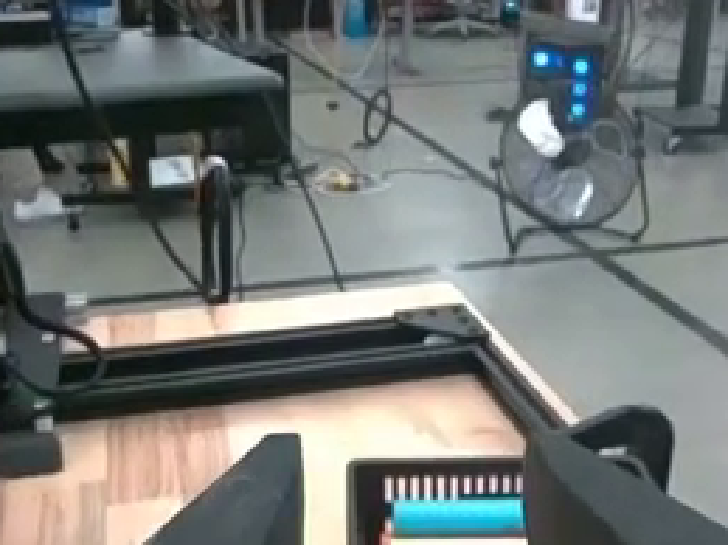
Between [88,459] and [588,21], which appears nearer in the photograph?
[88,459]

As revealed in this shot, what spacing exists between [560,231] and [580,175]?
24.1cm

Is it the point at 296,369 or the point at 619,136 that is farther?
the point at 619,136

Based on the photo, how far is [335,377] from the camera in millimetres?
660

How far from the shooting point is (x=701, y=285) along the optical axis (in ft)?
9.964

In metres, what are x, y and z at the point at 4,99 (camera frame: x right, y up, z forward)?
(-0.386, 0.185, 0.969)

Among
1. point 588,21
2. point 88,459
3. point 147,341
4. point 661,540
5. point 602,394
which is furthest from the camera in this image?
point 588,21

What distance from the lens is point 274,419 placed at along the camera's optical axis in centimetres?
61.9

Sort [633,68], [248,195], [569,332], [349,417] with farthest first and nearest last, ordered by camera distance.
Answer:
[633,68], [248,195], [569,332], [349,417]

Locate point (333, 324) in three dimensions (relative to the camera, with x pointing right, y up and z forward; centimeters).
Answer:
(-2.5, -4.2, 72.5)

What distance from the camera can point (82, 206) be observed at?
3.588m

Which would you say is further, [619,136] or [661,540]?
[619,136]

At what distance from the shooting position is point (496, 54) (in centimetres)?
562.8

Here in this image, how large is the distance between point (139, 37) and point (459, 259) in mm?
1922

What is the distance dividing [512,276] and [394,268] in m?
0.398

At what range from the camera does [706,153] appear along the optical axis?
4.541m

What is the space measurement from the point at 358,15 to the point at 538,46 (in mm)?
1641

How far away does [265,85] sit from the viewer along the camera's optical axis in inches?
44.57

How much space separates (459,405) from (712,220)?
3282mm

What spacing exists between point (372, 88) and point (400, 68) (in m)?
0.379

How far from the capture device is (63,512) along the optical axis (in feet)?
1.704

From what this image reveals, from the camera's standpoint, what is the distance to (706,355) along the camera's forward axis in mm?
2566

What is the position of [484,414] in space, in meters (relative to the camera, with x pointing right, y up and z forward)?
(0.082, -0.098, 0.628)
